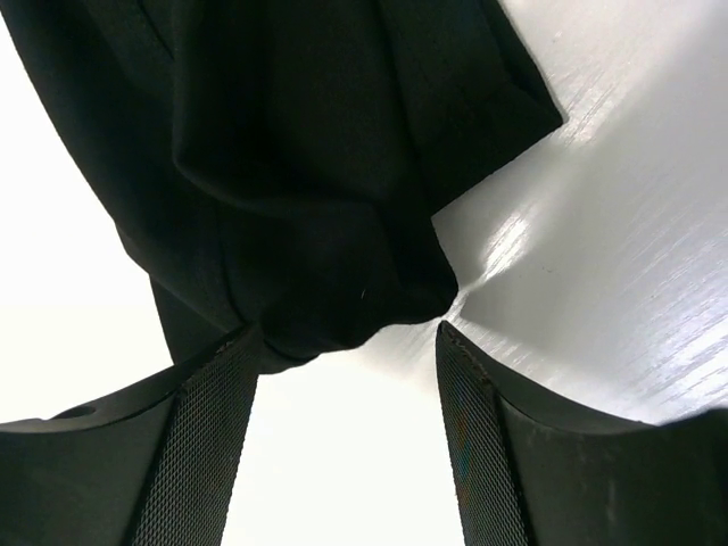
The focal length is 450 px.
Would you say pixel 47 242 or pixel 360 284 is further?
pixel 47 242

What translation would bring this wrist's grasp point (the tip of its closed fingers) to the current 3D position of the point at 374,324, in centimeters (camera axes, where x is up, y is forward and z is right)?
(0.1, -0.3, 1.0)

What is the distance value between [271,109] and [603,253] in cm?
11.1

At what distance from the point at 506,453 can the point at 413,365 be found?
0.104 metres

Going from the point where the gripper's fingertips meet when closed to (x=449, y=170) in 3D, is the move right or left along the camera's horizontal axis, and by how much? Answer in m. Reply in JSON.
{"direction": "right", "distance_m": 0.032}

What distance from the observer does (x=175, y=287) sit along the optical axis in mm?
174

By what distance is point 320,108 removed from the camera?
141 millimetres

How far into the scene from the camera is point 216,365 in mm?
103

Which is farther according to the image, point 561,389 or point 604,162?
point 561,389

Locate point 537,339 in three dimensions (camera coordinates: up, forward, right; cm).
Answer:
(-2.0, 14.6, 5.7)

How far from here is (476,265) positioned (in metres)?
0.148

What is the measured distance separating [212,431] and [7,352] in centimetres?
43.4

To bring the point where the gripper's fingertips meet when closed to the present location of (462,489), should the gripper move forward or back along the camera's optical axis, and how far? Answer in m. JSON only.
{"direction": "back", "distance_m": 0.045}

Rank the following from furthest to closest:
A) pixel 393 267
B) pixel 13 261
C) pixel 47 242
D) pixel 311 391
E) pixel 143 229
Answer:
pixel 13 261
pixel 47 242
pixel 311 391
pixel 143 229
pixel 393 267

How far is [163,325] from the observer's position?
204 millimetres

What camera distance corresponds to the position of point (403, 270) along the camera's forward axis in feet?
0.458

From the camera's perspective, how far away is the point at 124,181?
0.579ft

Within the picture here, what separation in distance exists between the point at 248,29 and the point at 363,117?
45mm

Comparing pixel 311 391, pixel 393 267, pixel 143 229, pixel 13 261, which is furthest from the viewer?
pixel 13 261

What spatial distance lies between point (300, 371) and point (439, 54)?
147mm

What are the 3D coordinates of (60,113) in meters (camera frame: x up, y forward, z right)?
(0.067, 0.180, -0.123)

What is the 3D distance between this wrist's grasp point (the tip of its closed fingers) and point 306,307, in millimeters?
15

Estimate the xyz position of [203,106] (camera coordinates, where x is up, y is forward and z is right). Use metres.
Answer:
(0.052, 0.135, -0.049)

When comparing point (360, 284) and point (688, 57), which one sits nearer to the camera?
point (688, 57)

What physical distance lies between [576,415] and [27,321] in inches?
16.70

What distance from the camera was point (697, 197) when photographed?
111 mm

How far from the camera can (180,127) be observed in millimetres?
135
